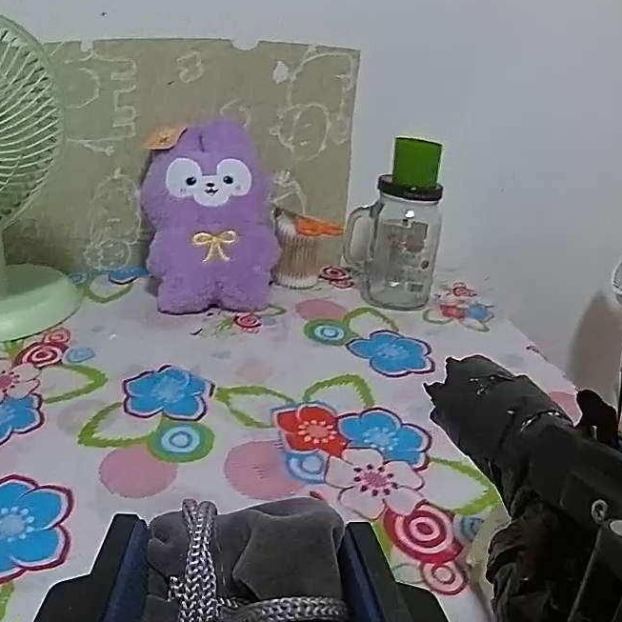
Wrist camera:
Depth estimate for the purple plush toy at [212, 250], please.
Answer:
Somewhere near 58.2 centimetres.
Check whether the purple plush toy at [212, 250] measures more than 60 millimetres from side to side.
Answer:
yep
